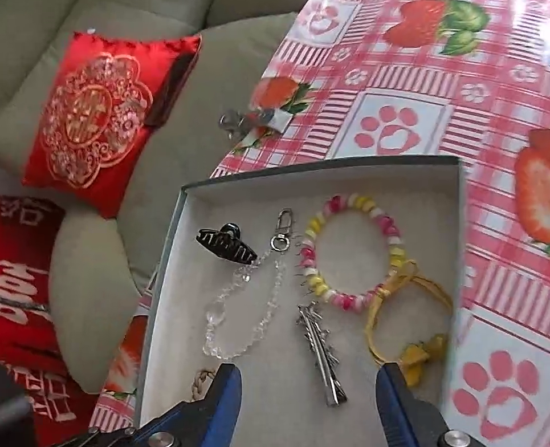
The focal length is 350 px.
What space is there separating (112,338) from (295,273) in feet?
1.402

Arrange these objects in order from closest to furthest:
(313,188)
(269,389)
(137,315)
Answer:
(269,389) < (313,188) < (137,315)

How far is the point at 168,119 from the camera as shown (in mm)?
612

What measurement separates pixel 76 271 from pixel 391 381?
0.676m

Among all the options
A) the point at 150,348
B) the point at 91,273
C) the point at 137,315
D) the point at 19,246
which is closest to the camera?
the point at 150,348

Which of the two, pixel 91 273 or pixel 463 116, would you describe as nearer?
pixel 463 116

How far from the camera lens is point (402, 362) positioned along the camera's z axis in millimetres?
159

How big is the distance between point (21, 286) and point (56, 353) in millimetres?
264

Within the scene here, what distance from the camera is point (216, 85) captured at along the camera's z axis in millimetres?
543

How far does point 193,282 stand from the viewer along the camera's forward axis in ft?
0.902

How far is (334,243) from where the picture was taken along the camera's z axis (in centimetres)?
21.3

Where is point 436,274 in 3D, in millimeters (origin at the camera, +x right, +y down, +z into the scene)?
(85, 25, 169)

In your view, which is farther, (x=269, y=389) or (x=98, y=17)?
(x=98, y=17)

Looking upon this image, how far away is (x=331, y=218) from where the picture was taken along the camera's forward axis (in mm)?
220

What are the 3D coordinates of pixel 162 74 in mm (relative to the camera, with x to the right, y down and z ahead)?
(-236, -319, 666)

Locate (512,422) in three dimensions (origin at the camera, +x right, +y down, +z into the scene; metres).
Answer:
(0.116, 0.093, 0.122)

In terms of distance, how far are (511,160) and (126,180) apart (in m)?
0.652

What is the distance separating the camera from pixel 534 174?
159mm

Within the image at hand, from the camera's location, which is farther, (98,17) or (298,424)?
(98,17)

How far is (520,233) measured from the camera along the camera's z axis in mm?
155

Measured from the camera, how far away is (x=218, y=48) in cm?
59.6

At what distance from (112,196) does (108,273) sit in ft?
0.576

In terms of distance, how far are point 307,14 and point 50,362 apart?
830mm
